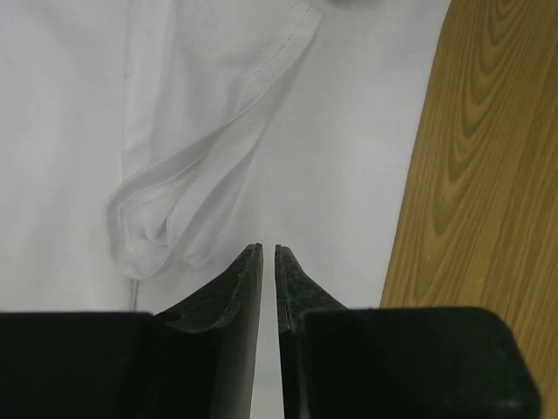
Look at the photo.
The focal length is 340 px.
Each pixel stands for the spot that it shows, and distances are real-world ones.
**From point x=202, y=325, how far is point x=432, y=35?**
About 22.1 cm.

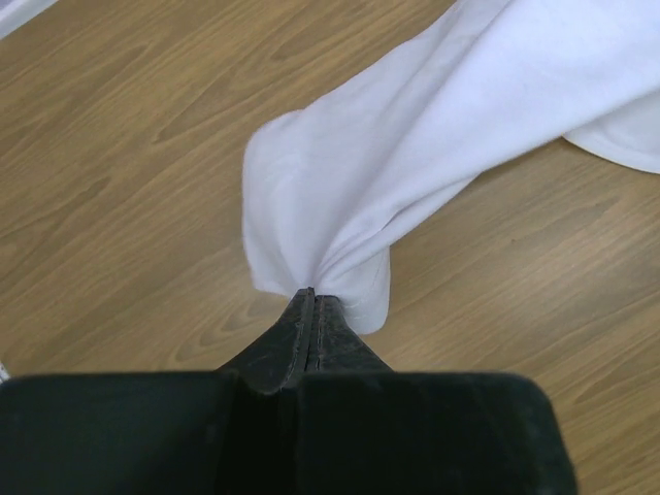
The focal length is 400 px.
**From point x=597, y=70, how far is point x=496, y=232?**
About 13.2 cm.

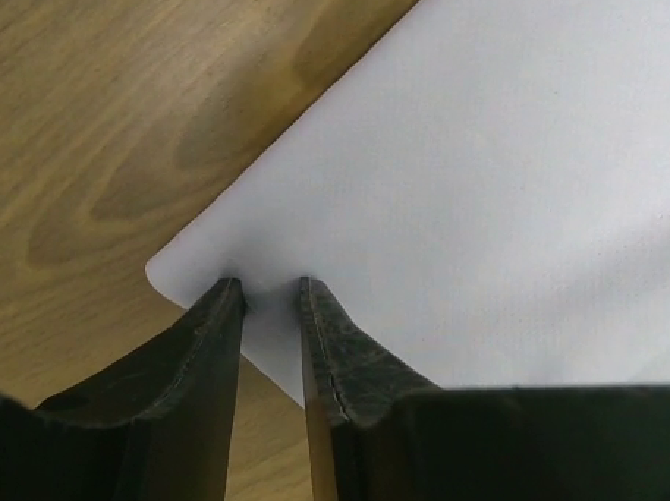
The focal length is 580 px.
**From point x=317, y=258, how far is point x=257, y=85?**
About 4.5 cm.

